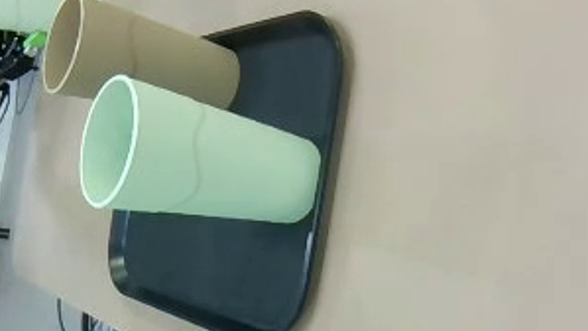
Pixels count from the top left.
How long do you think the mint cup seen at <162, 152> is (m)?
About 0.169 metres.
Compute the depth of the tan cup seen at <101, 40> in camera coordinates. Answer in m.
Somewhere near 0.532 metres.
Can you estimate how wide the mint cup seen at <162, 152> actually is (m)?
Close to 0.071 metres.
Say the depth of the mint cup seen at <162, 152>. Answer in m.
About 0.429 metres.
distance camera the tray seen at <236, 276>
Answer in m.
Depth: 0.593 metres.
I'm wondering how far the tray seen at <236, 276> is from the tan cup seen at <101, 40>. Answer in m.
That's roughly 0.221 metres.
